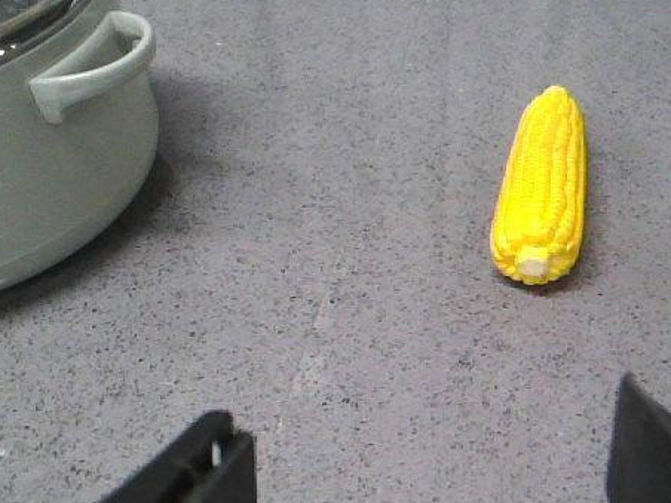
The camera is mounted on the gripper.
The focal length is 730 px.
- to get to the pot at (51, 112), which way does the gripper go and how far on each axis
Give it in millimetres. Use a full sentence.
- Measured from the fingertips in the gripper frame, the pot lies 179 millimetres to the left, 12 millimetres up and 256 millimetres forward.
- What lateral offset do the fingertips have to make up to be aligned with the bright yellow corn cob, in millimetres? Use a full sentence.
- To line the gripper up with the bright yellow corn cob, it needs to move 63 millimetres to the right.
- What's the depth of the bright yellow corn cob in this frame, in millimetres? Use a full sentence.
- The estimated depth of the bright yellow corn cob from the camera is 394 millimetres.
